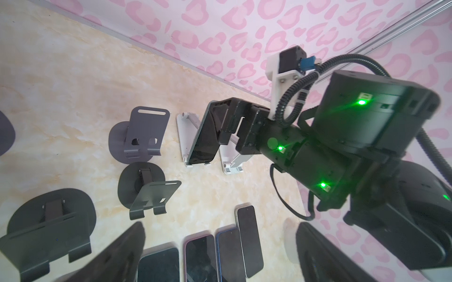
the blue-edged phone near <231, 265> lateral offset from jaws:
2.4 cm right
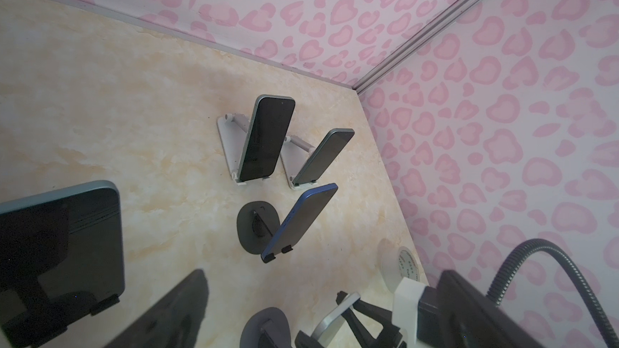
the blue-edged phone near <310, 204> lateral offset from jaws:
1.6 cm left
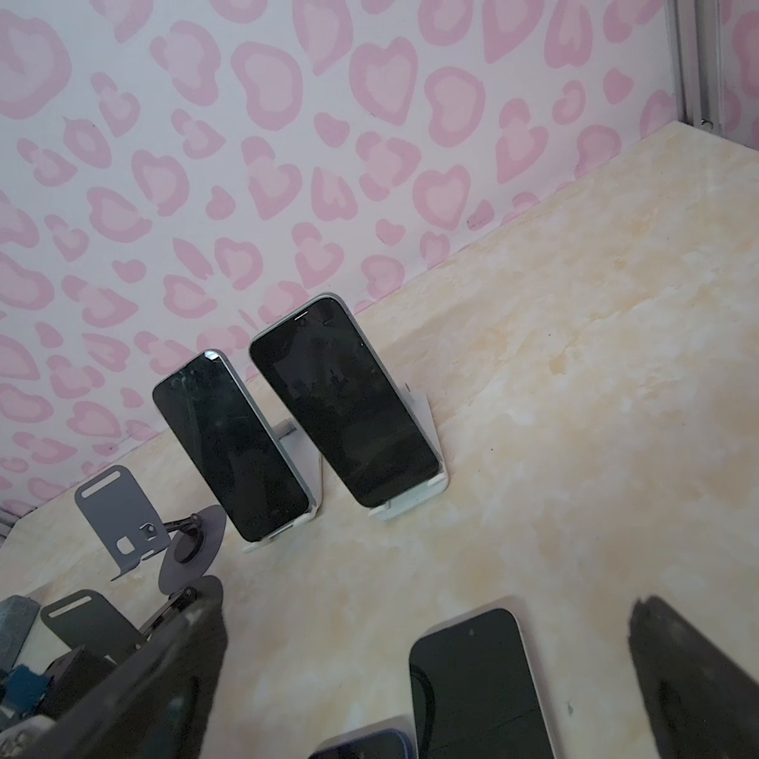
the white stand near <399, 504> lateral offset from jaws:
1.9 cm left
